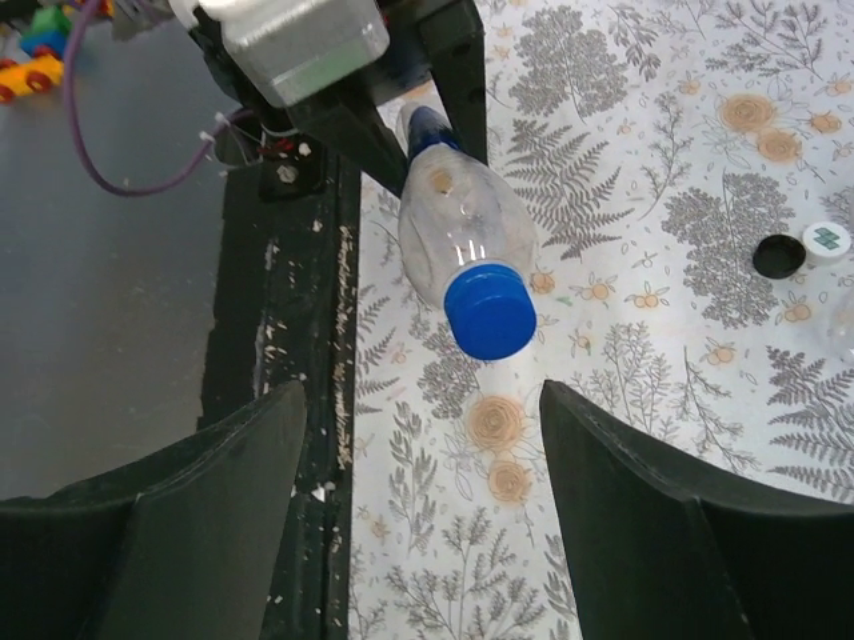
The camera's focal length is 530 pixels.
**Question:** Moving the dark blue label at 431,130 only sideways to close the gap with the white cap at 825,239, does it go right or left?
**Answer:** right

**Question:** If this photo were flipped vertically, which side of the dark blue label at 431,130 would the black cap at 781,254 appear on, left or right?
**Answer:** right

**Question:** In the camera view, is neither 'the gripper is right of the black cap at 781,254' nor 'the black cap at 781,254 is left of the gripper' false?
**Answer:** no

**Question:** Towing the blue cap at 490,312 and the black cap at 781,254 away from the lens together, is the blue cap at 490,312 the trailing one?
**Answer:** yes

**Question:** If this were one lens of a stereo pair, which would show the smaller disparity between left and right images: the dark blue label at 431,130 or the blue cap at 490,312?
**Answer:** the dark blue label

